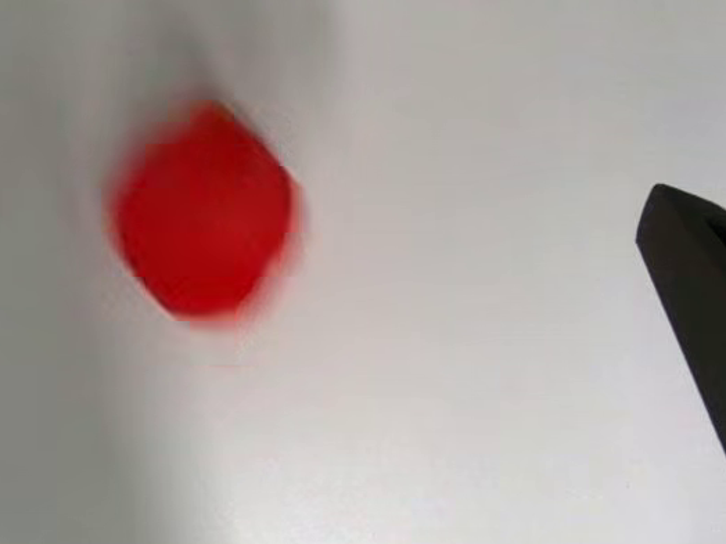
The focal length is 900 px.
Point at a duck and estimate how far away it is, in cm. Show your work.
Pixel: (202, 211)
Opposite edges: (140, 139), (266, 288)
Span in pixels = sqrt((266 - 140)**2 + (288 - 139)**2) = 195 px
Physical span ~ 4.4 cm
Distance = focal length * physical span / span in pixels = 900 * 4.4 / 195 = 20.3 cm
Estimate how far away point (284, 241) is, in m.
0.208
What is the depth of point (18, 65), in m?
0.225
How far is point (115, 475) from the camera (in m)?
0.225
